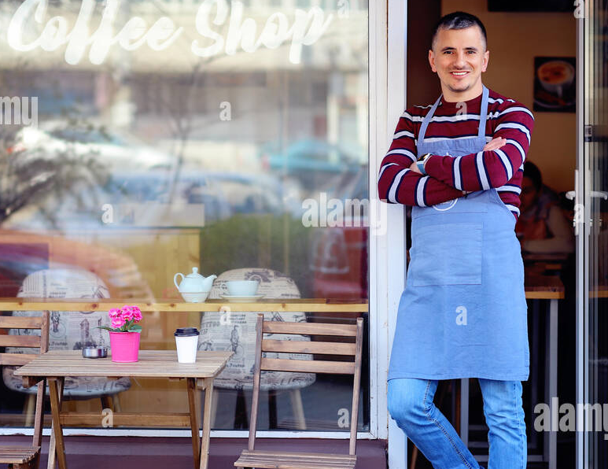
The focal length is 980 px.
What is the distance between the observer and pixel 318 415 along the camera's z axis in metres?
4.37

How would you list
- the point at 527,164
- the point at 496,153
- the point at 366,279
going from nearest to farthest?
the point at 496,153
the point at 366,279
the point at 527,164

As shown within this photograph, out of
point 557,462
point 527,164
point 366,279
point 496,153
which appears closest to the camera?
point 496,153

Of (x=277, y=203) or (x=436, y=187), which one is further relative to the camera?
(x=277, y=203)

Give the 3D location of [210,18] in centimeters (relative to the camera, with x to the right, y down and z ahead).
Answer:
(-45, -105, 481)

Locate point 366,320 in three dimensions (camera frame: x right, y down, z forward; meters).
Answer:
(0.27, 0.38, 4.30)

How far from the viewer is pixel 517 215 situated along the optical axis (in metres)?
3.90

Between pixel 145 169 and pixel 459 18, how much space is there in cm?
191

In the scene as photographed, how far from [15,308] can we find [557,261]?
336 centimetres

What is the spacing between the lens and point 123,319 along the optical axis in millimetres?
3747

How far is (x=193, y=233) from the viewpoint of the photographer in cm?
491

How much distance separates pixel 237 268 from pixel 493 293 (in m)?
1.41

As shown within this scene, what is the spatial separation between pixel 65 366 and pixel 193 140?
1724 mm

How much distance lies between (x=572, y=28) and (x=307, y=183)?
4272 mm

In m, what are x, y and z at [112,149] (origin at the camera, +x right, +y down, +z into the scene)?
(-0.98, -0.44, 5.08)

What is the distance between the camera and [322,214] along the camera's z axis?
4600 mm

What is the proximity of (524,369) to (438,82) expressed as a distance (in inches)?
186

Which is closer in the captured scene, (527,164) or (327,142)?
(327,142)

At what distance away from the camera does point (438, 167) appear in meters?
3.71

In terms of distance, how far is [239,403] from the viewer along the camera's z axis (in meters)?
4.49

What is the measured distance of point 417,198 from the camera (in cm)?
379

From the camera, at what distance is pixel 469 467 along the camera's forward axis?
3958mm
